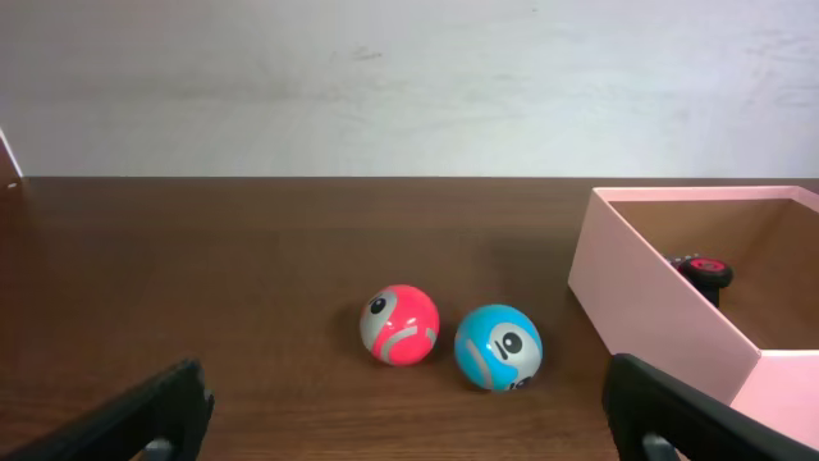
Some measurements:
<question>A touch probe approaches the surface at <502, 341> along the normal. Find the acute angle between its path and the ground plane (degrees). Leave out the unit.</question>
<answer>51</answer>
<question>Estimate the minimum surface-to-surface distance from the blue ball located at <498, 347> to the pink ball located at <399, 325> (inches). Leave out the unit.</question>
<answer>0.6</answer>
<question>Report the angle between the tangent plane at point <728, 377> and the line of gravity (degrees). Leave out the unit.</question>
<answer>1</answer>
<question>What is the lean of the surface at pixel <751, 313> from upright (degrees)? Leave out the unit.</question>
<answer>89</answer>
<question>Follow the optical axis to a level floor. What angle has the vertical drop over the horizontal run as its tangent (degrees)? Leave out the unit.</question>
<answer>30</answer>
